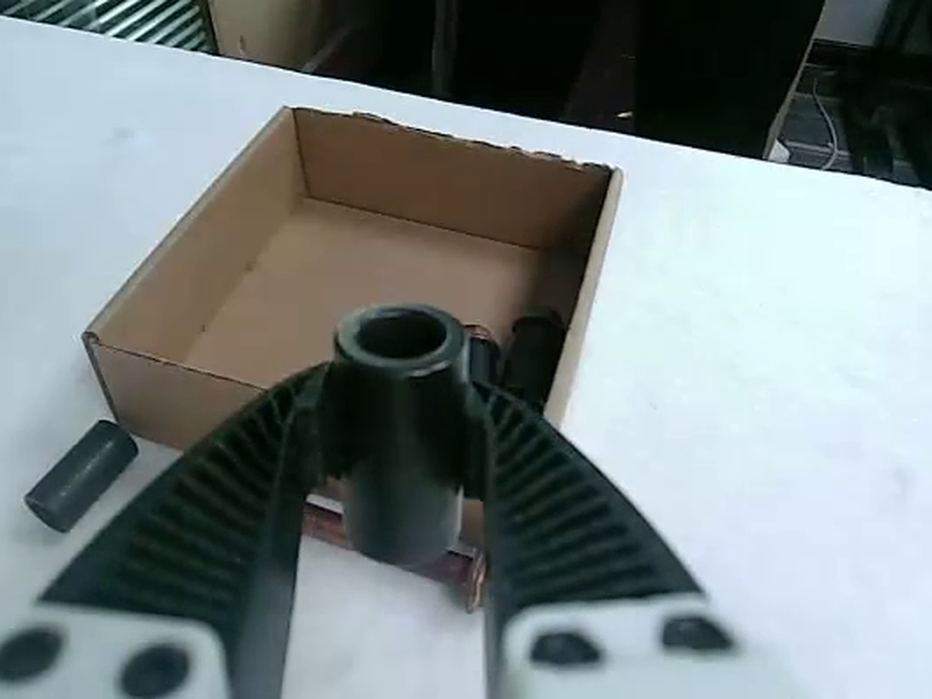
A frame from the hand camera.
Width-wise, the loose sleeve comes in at 1.8 centimetres.
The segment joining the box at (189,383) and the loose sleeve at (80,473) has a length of 4.6 centimetres.
